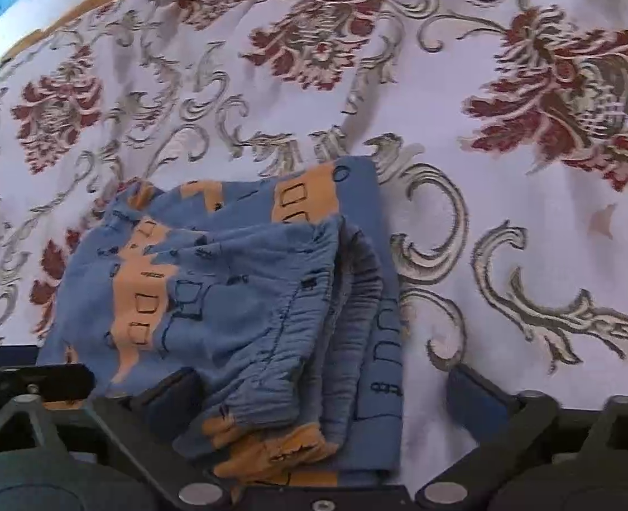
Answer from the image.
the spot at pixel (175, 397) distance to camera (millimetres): 110
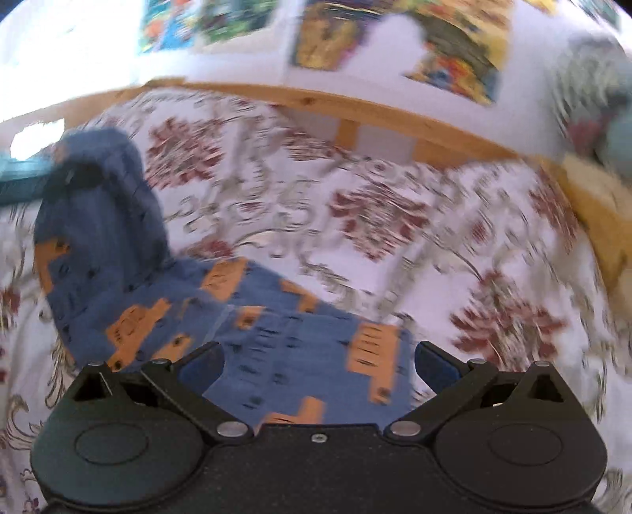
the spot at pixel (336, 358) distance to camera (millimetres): 238
